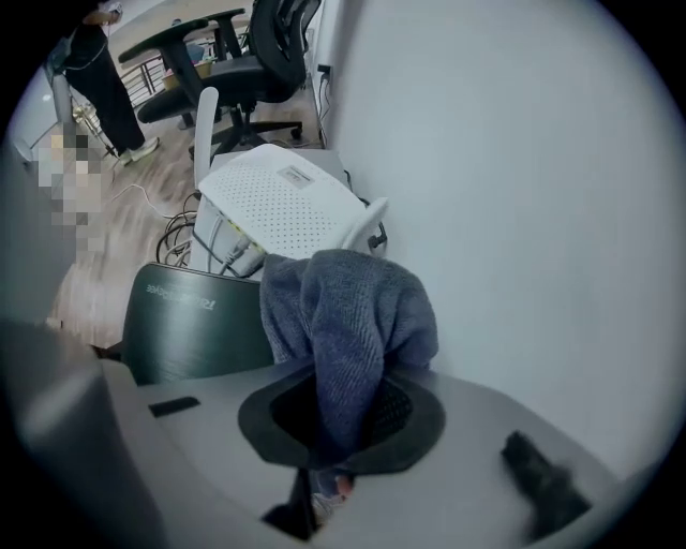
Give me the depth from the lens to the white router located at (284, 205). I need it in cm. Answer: 14.9cm
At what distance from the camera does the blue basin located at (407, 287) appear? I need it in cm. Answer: No blue basin in view, so I can't say.
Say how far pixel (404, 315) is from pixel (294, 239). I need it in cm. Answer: 11.4cm
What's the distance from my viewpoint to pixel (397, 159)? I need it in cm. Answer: 19.3cm
